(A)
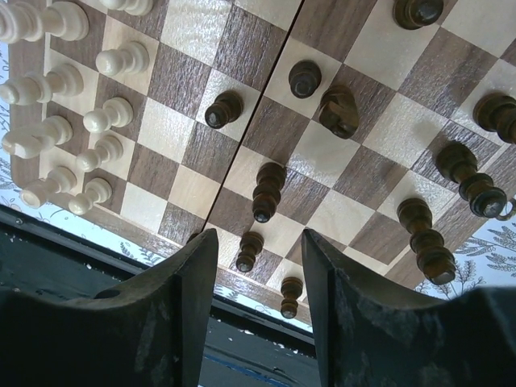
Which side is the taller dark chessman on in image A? right
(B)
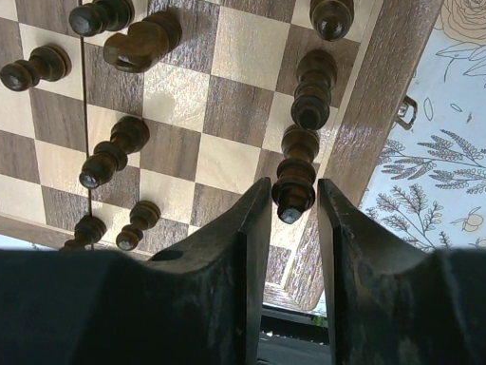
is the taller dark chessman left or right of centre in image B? left
